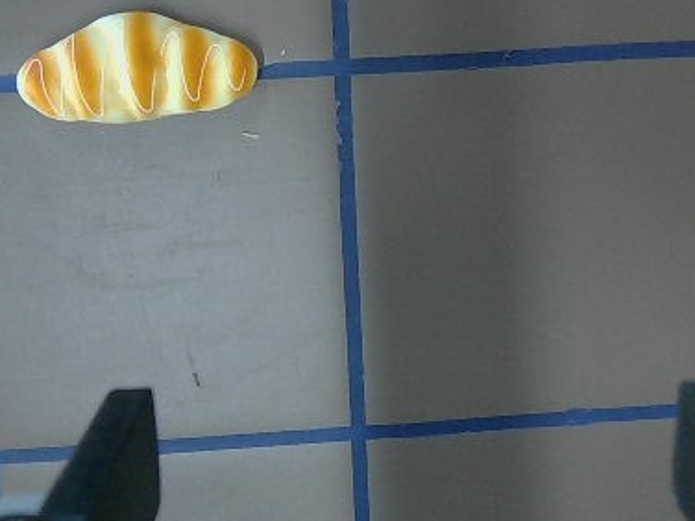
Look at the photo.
Give me the range from the camera to the surface at (285, 58). I need it in cm.

51.2 cm

What's the distance to the surface at (270, 156) from the camera position (cm)?

52.8 cm

What depth does the camera see the surface at (437, 222) at (cm)?

54.4 cm

The surface at (174, 84) — depth (cm)?

48.5 cm

Estimate how far from the lens the surface at (154, 372) is. I need it in cm.

56.3 cm

For this image, determine the depth of the surface at (597, 381). I need it in cm.

57.6 cm

Estimate how far from the lens the surface at (148, 407) is. I need it in cm.

13.9 cm

How far is the surface at (597, 381) from the surface at (154, 372) (cm)?

28.9 cm

